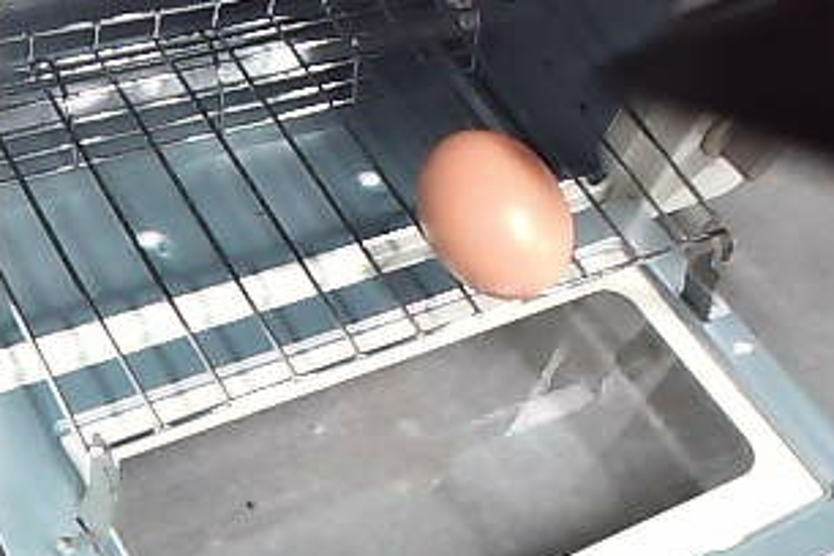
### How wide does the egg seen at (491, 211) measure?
4.5 centimeters

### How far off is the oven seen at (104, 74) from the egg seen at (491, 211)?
19.0 centimeters

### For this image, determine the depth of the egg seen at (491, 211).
40.5 centimeters

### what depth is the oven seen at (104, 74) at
50.9 centimeters

